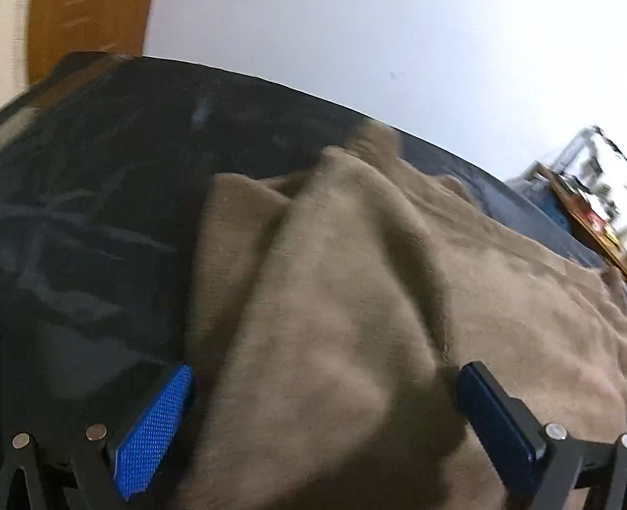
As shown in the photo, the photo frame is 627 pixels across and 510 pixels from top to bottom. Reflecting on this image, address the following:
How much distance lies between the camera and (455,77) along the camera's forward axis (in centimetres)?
121.9

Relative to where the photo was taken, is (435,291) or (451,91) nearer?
(435,291)

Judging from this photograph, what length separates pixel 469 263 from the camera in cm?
17.6

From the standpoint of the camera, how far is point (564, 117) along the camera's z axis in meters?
1.202

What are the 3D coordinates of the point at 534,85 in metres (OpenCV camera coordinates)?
(1.086, -0.873, 1.138)

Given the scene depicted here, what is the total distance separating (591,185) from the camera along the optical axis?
1.352 meters

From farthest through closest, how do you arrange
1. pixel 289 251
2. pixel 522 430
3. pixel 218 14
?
pixel 218 14 → pixel 289 251 → pixel 522 430

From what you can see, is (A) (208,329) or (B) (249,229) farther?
(B) (249,229)

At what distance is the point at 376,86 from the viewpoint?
1.316 meters

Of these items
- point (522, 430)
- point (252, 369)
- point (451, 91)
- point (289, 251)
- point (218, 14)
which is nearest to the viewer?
point (522, 430)

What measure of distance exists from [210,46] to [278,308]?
1.494 metres

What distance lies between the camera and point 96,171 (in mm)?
174

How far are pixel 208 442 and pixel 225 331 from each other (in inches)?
1.71

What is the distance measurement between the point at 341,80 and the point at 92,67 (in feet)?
4.087

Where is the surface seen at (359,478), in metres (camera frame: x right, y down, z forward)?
(0.014, 0.073, 0.085)

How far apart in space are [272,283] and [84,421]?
10.2 cm

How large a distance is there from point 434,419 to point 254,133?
247 mm

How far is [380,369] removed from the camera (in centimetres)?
10.9

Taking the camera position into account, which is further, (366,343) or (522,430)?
(366,343)

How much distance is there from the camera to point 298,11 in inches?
41.34

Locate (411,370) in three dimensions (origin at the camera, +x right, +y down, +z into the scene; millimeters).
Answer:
(37, 43, 110)

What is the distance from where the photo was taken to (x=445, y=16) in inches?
39.40

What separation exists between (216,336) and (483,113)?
1.685m
